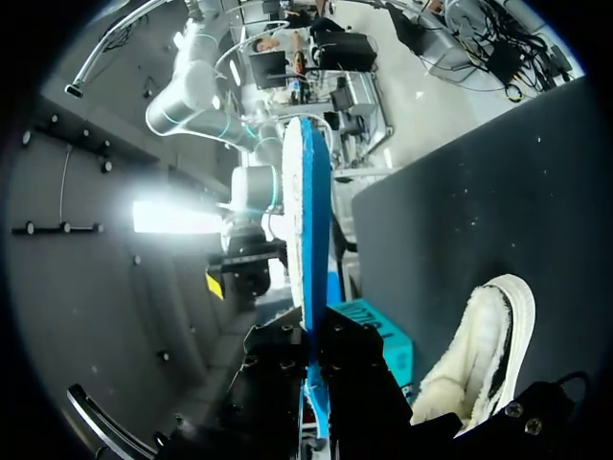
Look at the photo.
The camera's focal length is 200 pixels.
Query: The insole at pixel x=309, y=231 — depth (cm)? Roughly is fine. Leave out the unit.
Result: 8
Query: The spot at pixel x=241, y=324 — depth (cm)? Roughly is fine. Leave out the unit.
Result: 474
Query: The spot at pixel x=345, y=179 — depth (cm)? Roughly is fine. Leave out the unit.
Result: 137
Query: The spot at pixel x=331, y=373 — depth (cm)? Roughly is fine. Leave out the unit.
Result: 6
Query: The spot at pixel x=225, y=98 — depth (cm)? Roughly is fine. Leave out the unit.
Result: 359
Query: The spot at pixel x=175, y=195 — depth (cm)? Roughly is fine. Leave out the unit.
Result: 284
